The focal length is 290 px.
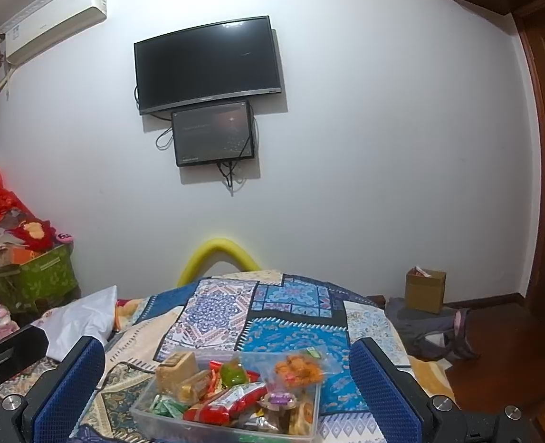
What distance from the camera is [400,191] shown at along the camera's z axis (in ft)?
4.74

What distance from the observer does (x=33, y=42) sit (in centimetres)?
119.2

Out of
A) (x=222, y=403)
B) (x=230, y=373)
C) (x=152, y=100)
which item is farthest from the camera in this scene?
(x=152, y=100)

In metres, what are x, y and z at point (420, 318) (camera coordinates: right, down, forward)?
(0.730, 0.432, 1.232)

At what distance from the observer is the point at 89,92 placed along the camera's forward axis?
4.471 ft

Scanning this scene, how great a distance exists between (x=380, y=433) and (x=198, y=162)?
1.31 metres

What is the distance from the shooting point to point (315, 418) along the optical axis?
29.0 centimetres

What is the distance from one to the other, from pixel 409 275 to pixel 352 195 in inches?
18.92

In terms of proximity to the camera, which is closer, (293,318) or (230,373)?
(230,373)

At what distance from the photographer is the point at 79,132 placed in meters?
1.41

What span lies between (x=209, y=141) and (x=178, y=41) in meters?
0.57

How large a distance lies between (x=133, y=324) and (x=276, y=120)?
111.1cm

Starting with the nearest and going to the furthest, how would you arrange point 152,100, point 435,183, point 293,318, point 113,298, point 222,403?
point 222,403 < point 293,318 < point 113,298 < point 152,100 < point 435,183

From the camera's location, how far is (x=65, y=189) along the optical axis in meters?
1.47

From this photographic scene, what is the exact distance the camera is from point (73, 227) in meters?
1.52

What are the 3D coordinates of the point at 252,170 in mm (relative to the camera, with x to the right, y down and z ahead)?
(-97, -251, 1448)

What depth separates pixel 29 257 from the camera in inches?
46.85

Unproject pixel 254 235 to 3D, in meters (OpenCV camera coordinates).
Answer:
(-0.093, 0.070, 1.518)

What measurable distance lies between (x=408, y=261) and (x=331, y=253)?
462 millimetres

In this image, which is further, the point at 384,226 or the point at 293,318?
the point at 384,226

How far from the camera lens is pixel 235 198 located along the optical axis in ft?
4.86

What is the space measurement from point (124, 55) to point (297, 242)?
1.43m

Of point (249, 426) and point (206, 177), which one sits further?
point (206, 177)
